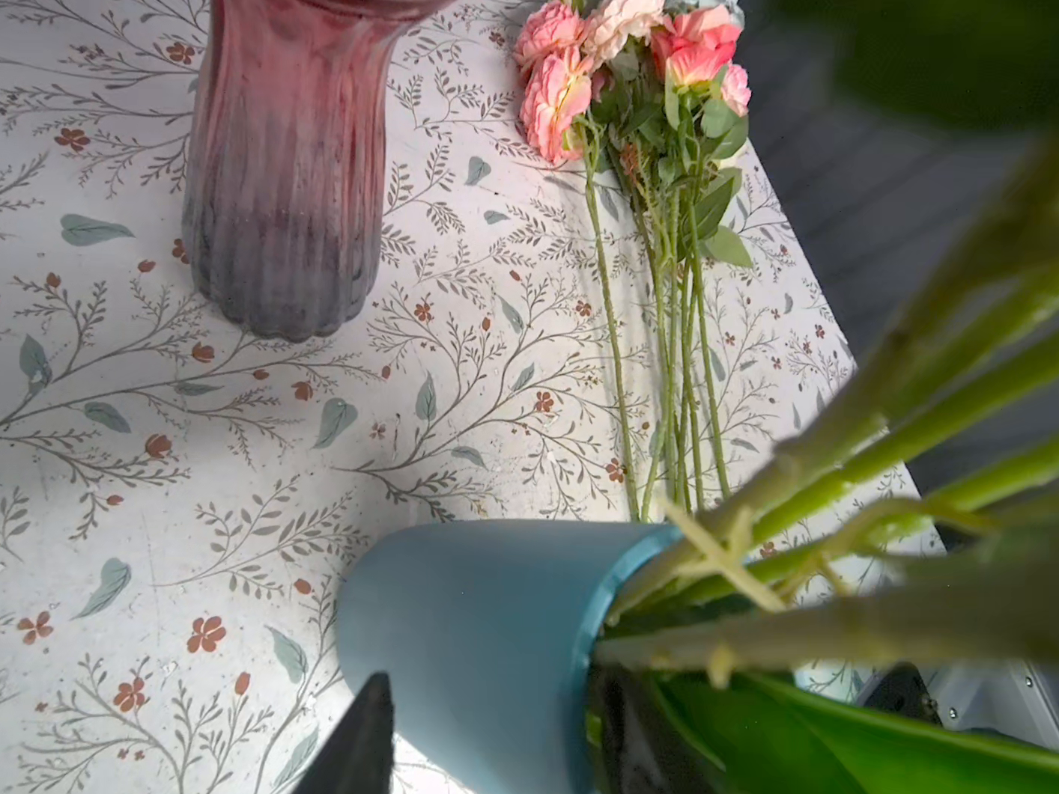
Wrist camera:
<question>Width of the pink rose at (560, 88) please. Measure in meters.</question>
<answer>Roughly 0.049 m.</answer>
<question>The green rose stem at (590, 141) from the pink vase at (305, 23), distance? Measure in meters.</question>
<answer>Roughly 0.342 m in a straight line.</answer>
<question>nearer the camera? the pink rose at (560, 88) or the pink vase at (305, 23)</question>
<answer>Pretty sure it's the pink vase.</answer>
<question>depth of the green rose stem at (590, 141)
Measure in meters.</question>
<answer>I'd estimate 0.434 m.</answer>
